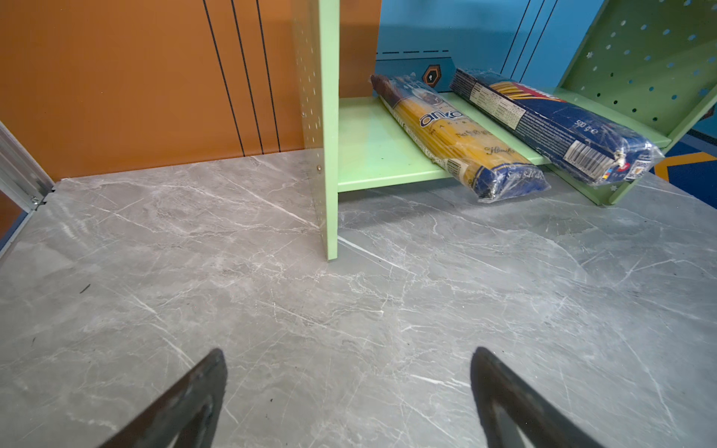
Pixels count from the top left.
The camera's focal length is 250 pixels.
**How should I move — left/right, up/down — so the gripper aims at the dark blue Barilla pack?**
right: 0.237m, then up: 0.046m

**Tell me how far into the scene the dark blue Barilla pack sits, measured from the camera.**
0.285m

